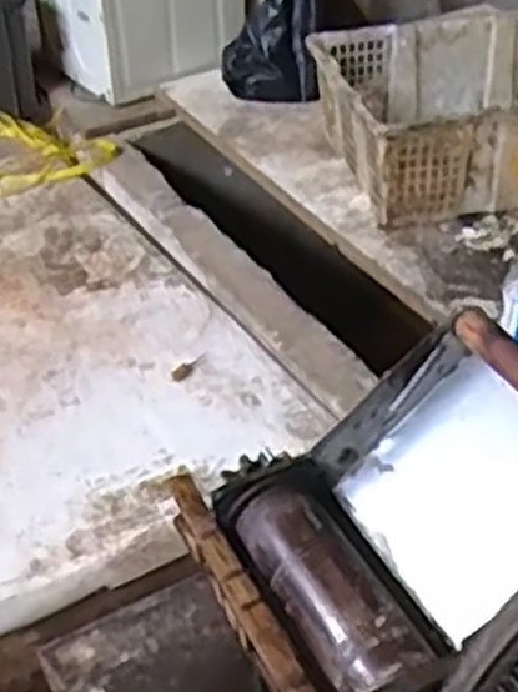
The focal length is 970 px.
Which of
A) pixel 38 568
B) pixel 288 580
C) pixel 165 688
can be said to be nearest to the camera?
pixel 288 580

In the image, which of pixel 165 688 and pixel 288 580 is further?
pixel 165 688

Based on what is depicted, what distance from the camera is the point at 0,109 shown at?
174.6 cm

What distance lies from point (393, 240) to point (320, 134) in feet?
0.965

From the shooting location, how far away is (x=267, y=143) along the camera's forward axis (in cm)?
152.9

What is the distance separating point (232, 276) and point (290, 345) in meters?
0.152

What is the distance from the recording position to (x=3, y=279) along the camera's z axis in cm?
133.1

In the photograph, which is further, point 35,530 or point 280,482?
point 35,530

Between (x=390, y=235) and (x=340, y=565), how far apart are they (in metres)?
0.798

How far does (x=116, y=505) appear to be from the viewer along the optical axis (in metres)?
0.977

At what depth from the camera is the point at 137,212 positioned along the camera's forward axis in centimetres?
145.8

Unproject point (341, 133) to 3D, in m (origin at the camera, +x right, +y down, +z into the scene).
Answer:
(0.124, -0.319, 1.439)

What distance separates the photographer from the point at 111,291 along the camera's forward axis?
128.9 cm

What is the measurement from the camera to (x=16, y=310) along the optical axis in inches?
49.52

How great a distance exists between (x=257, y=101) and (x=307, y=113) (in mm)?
109

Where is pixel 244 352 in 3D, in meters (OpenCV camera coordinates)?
(-0.018, 0.008, 1.170)

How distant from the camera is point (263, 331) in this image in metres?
1.201

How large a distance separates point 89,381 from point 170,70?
77.0cm

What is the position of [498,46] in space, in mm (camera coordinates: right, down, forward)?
(376, -468, 1503)

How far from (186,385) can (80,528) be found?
227mm

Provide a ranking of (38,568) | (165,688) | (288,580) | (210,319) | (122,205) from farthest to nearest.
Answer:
(122,205) → (210,319) → (38,568) → (165,688) → (288,580)

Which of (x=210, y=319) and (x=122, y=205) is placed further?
(x=122, y=205)

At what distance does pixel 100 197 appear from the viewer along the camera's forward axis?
1488mm
